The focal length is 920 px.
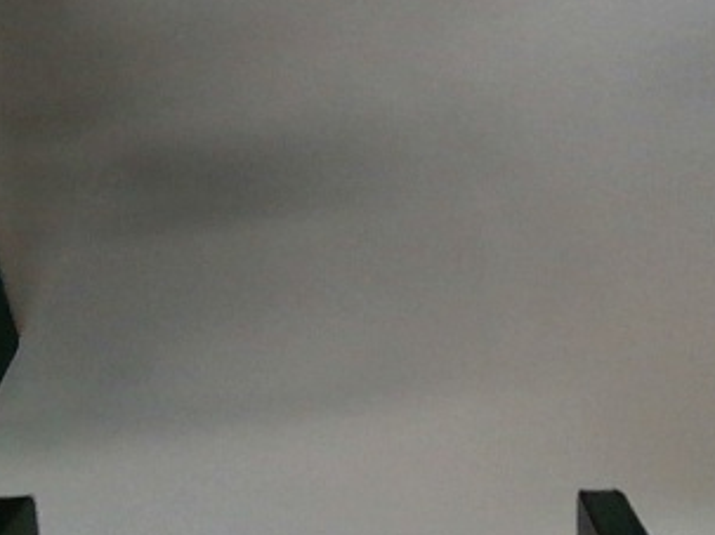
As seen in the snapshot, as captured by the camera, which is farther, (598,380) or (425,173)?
(598,380)

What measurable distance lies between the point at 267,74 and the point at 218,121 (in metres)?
0.029

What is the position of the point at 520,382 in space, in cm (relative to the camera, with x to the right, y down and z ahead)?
(7.3, 5.1, 41.4)

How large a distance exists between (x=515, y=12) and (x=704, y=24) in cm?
6.9

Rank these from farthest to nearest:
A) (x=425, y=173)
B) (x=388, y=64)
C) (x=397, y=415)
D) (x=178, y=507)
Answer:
(x=178, y=507), (x=397, y=415), (x=425, y=173), (x=388, y=64)

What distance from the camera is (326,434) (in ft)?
1.441

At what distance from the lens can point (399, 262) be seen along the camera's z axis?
387mm

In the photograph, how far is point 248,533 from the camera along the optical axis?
477 mm

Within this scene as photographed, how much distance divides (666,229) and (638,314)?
0.042 meters

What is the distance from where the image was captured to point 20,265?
0.400 metres

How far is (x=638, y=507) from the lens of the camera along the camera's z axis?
0.443 metres

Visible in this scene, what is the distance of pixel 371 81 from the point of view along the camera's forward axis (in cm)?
34.7

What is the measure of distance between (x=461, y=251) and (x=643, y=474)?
5.75 inches

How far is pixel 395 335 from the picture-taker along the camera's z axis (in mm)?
407

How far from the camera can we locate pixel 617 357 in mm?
402

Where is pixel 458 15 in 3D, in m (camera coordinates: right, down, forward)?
(0.038, -0.094, 0.331)

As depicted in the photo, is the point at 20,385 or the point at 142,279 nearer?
the point at 142,279

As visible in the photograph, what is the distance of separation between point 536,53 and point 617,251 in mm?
92

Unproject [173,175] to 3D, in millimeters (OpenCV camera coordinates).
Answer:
(-76, -38, 375)

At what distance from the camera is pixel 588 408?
1.371ft

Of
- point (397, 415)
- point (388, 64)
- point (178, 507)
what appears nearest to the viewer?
point (388, 64)

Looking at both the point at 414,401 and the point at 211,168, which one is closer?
the point at 211,168

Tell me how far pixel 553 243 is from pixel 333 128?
0.102 meters
